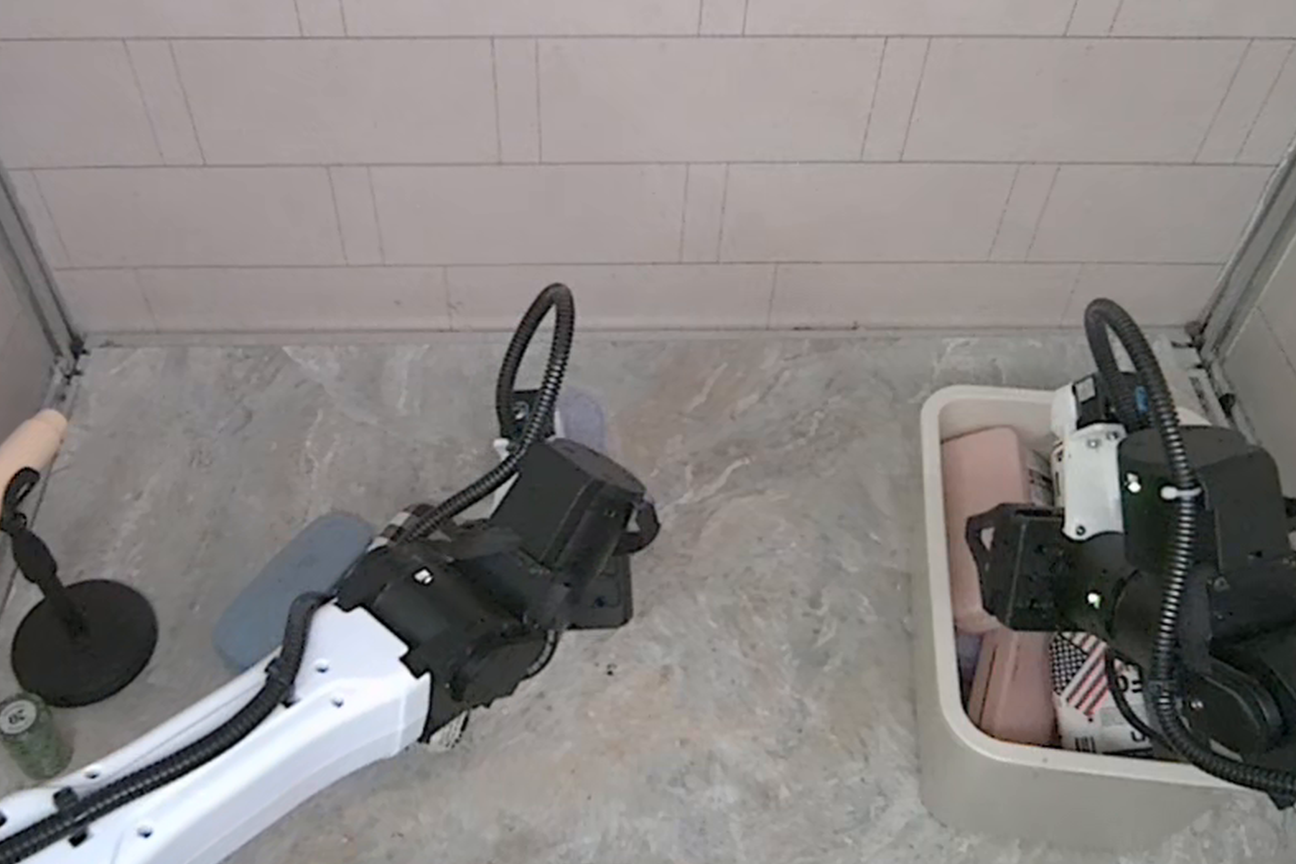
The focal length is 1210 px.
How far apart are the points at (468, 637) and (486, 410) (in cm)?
62.5
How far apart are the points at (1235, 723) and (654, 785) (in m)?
0.481
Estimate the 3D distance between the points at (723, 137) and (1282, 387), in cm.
58.1
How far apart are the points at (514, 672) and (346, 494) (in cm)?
54.2
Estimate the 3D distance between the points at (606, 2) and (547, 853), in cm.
67.0
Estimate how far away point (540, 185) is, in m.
1.129
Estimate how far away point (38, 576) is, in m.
0.902
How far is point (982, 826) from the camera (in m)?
0.902
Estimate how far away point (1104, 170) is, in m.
1.122
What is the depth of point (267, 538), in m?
1.063
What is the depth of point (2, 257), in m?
1.138
